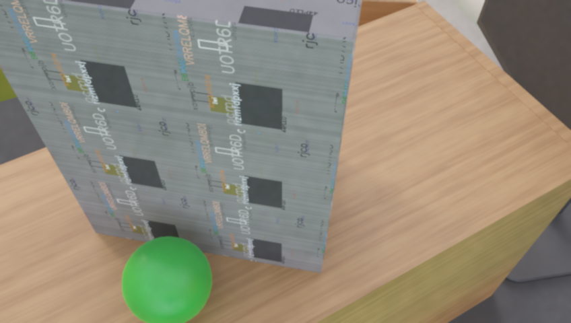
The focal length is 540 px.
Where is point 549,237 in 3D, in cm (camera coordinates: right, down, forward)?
(34.3, 9.9, 70.3)

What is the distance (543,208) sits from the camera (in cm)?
45.8

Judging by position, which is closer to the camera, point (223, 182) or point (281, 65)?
point (281, 65)

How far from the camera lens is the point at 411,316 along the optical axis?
0.509 meters

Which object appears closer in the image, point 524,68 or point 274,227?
point 274,227

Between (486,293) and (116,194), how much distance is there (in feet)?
1.544

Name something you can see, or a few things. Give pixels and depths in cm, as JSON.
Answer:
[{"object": "ball", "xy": [166, 280], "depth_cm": 32.0}]

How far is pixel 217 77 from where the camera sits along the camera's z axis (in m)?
0.240

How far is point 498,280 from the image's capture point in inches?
24.15

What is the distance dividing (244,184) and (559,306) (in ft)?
1.728

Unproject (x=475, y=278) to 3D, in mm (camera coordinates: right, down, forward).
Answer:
(187, 115, 532)

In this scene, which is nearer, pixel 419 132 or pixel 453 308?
pixel 419 132

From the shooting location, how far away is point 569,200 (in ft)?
2.280

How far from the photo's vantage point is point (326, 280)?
37.9cm

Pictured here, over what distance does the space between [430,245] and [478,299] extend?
0.952ft

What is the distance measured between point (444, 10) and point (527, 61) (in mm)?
328

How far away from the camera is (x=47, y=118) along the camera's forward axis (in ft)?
0.955

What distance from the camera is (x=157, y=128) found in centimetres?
27.9
